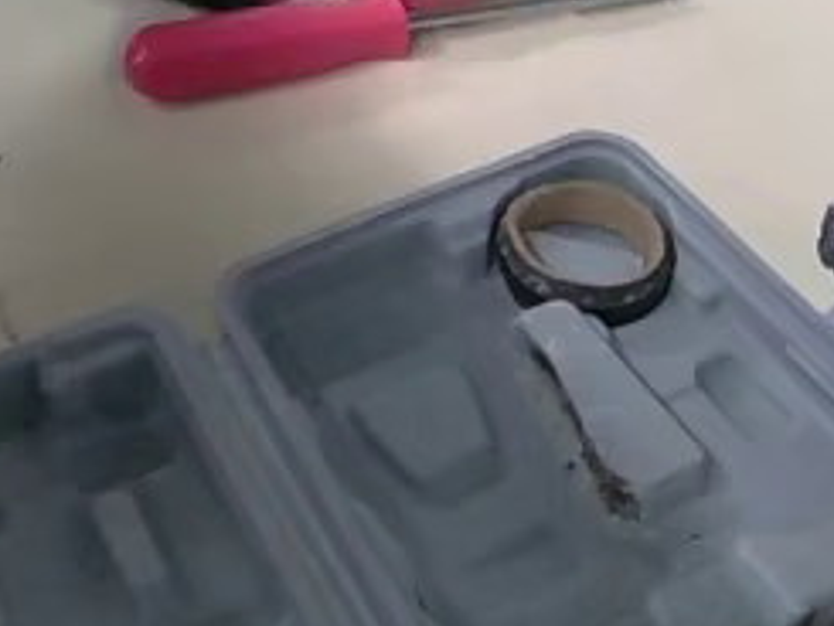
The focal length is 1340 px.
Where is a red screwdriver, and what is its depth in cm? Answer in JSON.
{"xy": [222, 52], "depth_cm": 39.8}
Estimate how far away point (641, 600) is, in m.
0.257
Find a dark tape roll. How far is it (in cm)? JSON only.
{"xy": [600, 205], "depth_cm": 33.3}
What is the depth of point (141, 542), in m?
0.273
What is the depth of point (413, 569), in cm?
26.3
